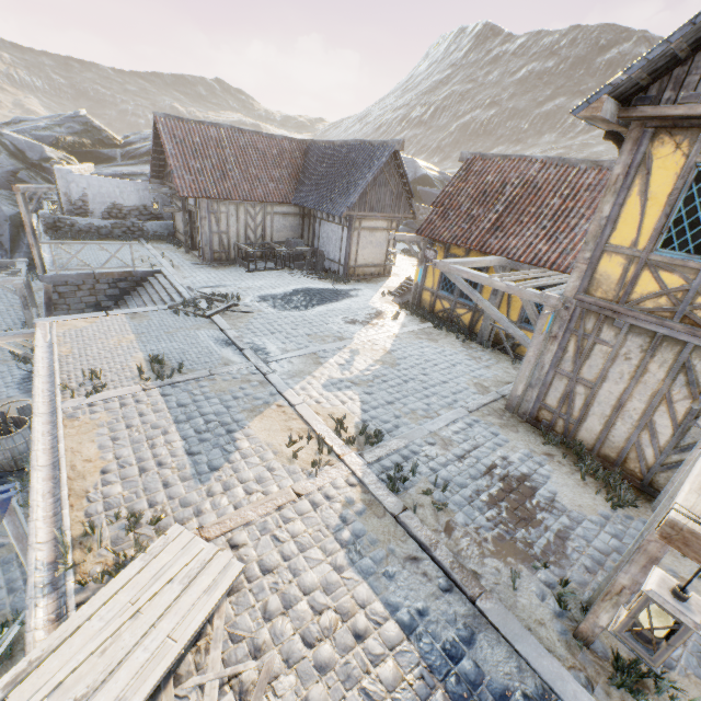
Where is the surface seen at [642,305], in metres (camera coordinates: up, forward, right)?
(0.78, 6.00, 5.00)

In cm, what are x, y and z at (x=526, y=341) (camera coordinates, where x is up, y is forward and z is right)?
(21, 778, 390)

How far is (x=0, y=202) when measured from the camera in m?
21.4

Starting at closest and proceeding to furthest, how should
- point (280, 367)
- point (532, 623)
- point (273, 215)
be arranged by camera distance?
point (532, 623), point (280, 367), point (273, 215)

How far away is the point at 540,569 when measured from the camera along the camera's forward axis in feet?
16.0

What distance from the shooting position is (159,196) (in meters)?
19.7

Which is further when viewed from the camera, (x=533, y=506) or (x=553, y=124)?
(x=553, y=124)

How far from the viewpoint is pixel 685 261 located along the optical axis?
5.46m

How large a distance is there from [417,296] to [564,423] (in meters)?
7.73

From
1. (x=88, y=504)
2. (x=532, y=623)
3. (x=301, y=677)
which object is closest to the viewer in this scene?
(x=301, y=677)

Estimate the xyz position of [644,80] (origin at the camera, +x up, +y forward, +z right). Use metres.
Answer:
(3.94, 5.12, 4.30)

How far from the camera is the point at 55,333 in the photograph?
914 centimetres

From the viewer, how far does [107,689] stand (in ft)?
10.4

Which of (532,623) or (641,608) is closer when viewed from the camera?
(641,608)

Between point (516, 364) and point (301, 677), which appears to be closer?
point (301, 677)

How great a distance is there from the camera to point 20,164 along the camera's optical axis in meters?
22.7

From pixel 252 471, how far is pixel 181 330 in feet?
20.1

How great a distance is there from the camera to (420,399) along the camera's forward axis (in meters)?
8.45

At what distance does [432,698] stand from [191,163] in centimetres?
1873

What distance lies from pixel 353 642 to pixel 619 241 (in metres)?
7.26

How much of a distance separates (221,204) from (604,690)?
18278mm

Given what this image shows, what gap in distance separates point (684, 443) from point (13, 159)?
35093mm

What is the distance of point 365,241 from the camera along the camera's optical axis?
16.8 meters
